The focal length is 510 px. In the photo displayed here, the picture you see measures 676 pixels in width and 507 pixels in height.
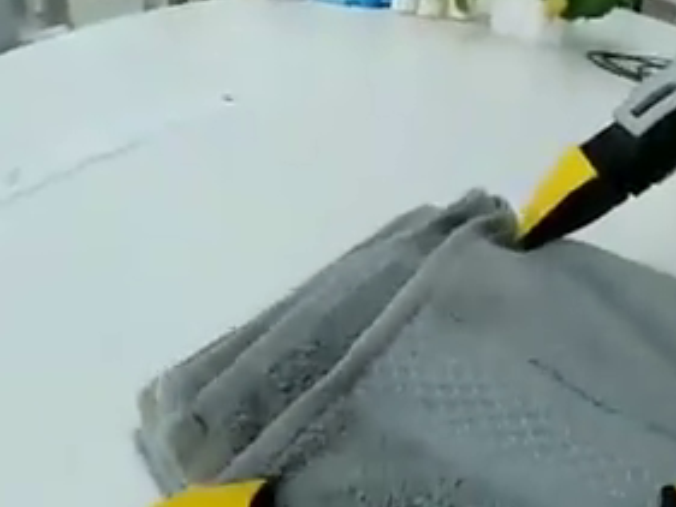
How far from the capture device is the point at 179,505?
0.100 metres

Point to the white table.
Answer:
(25, 255)

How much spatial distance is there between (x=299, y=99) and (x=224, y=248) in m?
0.222

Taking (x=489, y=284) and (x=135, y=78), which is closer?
(x=489, y=284)

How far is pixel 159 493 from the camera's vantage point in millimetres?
152

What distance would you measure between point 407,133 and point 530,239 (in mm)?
193

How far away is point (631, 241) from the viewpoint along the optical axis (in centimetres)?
26.5

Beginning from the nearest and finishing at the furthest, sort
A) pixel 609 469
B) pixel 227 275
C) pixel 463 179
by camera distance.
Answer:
1. pixel 609 469
2. pixel 227 275
3. pixel 463 179

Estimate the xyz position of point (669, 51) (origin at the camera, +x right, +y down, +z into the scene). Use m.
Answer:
(0.668, -0.442, 0.840)

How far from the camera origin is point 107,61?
1.908 ft

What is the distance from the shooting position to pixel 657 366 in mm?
147

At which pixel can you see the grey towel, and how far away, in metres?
(484, 472), 0.114 metres

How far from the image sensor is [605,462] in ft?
0.374

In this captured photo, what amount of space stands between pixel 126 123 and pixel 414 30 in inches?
18.43

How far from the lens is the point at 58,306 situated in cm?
22.6

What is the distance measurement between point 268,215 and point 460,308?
0.153 meters

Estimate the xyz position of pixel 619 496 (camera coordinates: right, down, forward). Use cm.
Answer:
(6.8, 6.3, 10.4)

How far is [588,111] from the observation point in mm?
448

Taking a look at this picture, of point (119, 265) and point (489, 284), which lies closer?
point (489, 284)
